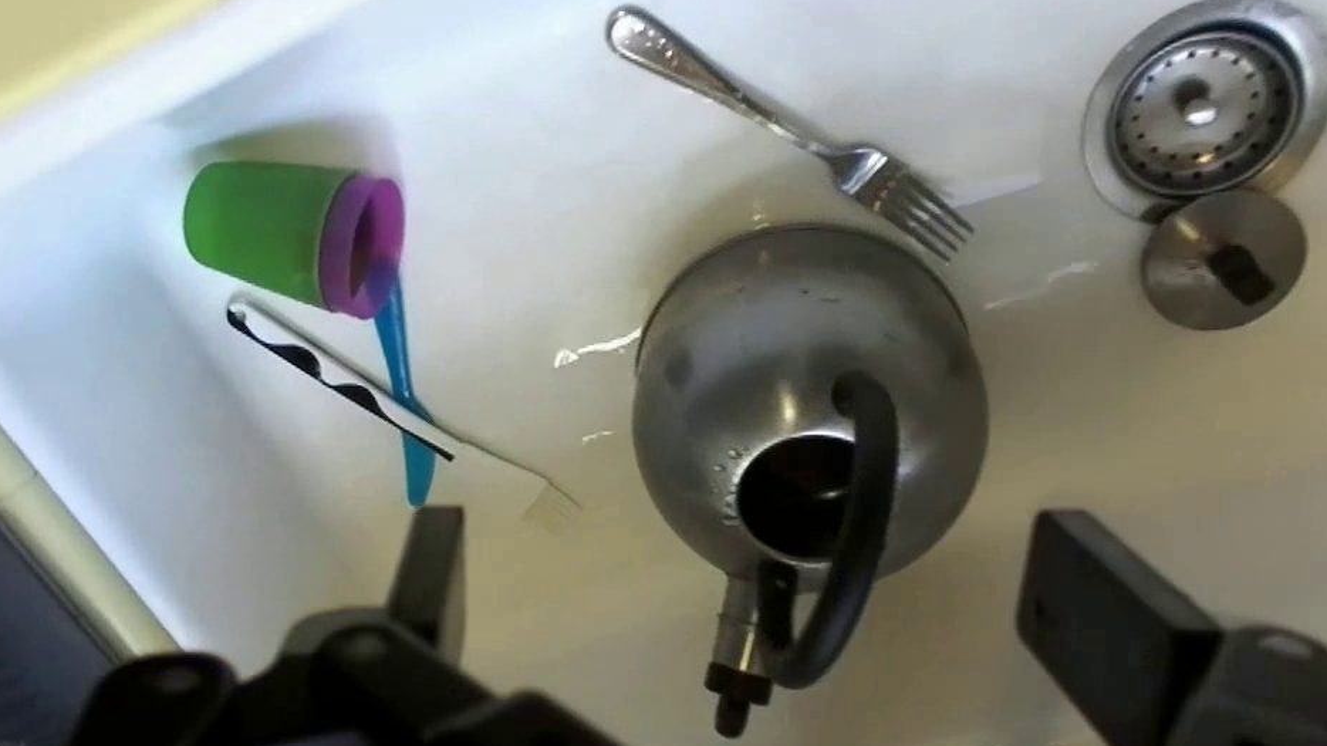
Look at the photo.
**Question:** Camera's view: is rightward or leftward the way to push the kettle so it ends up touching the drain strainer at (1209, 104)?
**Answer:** Rightward.

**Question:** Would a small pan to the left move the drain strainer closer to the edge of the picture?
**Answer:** Yes.

